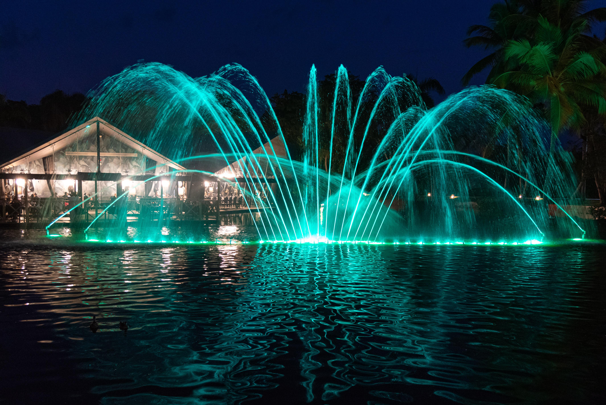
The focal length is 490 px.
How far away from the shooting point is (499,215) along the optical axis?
3584cm

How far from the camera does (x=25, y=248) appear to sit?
17609mm

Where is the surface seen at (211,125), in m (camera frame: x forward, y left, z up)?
(70.69, 13.11, 11.05)

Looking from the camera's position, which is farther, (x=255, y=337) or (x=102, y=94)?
(x=102, y=94)

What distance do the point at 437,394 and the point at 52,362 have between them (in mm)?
4382

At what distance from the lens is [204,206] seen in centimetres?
3366

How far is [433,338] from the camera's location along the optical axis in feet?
22.4

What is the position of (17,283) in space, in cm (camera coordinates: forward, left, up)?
(1075, 621, -176)

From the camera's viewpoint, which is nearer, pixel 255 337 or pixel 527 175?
pixel 255 337

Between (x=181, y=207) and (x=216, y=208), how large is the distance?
255cm

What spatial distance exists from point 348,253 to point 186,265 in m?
5.51

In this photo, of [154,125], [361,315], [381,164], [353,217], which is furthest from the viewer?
[154,125]

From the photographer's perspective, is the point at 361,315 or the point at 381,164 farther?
the point at 381,164

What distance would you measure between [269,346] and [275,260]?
837 cm

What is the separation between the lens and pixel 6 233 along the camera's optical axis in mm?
24719

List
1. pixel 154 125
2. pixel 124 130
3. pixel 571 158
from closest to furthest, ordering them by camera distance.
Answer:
1. pixel 571 158
2. pixel 124 130
3. pixel 154 125

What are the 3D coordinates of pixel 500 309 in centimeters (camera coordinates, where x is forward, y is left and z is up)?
(855, -342, -185)

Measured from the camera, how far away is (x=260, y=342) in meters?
6.62

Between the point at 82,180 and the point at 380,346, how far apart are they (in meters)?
29.8

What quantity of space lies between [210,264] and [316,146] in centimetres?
2115

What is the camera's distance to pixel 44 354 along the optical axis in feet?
19.9

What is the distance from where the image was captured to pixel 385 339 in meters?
6.73

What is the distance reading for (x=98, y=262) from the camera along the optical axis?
46.8 ft
